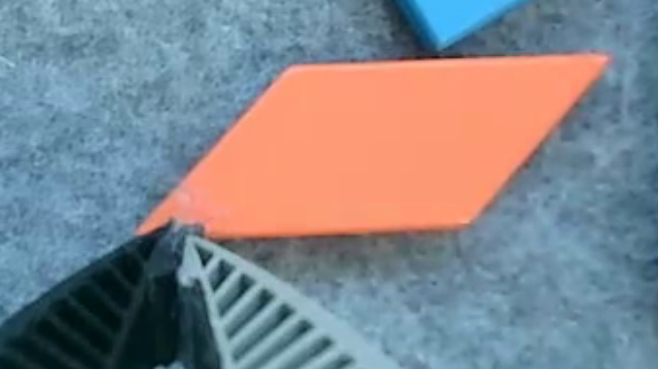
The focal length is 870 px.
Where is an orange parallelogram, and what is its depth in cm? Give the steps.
Position in the image: (354, 148)
Edge pixels: (369, 62), (377, 231)
Size in the image = sqrt((377 - 369)^2 + (231 - 62)^2) = 169 px
Actual size ≈ 2.4 cm
Depth = focal length * actual size / size in the image = 870 * 2.4 / 169 = 12.4 cm
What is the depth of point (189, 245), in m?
0.120
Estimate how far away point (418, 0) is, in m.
0.130
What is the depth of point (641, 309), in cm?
13.4
